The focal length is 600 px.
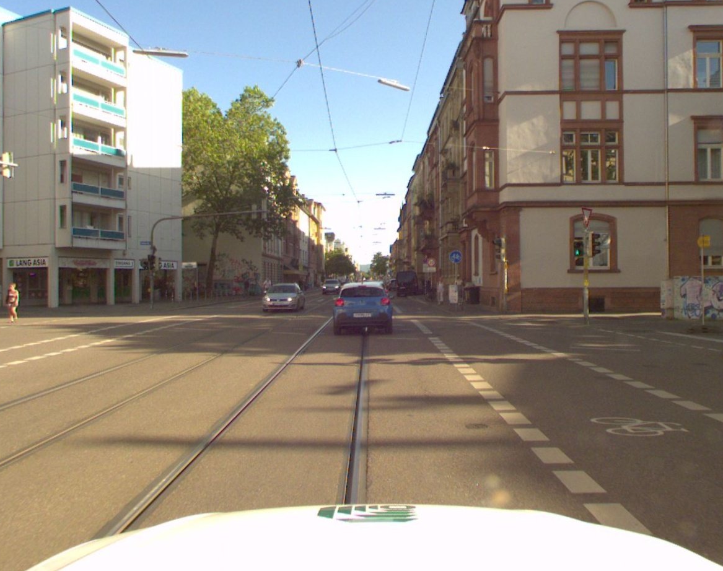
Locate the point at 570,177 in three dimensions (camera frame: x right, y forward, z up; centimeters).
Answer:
(1088, 3135, 557)

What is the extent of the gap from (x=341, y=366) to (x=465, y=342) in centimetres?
462

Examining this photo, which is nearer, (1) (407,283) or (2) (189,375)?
(2) (189,375)

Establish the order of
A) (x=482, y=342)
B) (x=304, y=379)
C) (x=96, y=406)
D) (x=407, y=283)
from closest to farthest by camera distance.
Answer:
1. (x=96, y=406)
2. (x=304, y=379)
3. (x=482, y=342)
4. (x=407, y=283)

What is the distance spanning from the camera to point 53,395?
8.28 metres

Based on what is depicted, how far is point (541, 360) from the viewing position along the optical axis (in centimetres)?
1109

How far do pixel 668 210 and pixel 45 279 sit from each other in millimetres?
38555

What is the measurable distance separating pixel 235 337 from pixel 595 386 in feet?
34.6

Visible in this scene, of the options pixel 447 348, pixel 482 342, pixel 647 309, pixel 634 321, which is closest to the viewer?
pixel 447 348

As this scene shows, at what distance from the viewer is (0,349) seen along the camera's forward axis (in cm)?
1439

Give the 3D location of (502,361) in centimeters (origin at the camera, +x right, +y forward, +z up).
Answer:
(257, 1105, -137)

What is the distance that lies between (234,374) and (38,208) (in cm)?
3348

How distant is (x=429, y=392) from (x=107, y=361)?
22.6 feet

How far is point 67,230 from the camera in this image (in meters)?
36.6

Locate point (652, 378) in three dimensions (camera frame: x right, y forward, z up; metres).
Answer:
(4.36, 9.07, -1.37)

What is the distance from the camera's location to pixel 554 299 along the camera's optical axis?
26.4 meters

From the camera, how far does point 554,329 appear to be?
1876cm

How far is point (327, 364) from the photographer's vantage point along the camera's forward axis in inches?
434

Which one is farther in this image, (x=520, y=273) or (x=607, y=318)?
(x=520, y=273)

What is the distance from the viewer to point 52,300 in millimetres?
37021

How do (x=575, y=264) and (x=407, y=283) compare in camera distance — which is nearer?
(x=575, y=264)

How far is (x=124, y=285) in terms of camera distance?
47977 millimetres

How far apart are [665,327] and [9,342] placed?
64.6 feet
